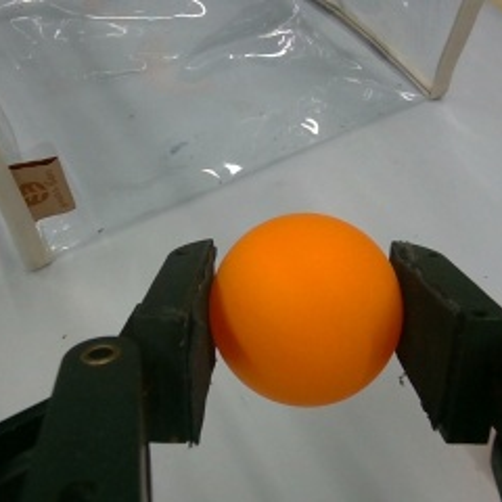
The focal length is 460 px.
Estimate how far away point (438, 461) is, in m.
0.170
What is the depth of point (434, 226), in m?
0.226
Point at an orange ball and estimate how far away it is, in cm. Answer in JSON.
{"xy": [304, 289], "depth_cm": 7.1}
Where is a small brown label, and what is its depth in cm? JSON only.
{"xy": [38, 176], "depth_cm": 17.1}
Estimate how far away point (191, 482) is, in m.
0.164
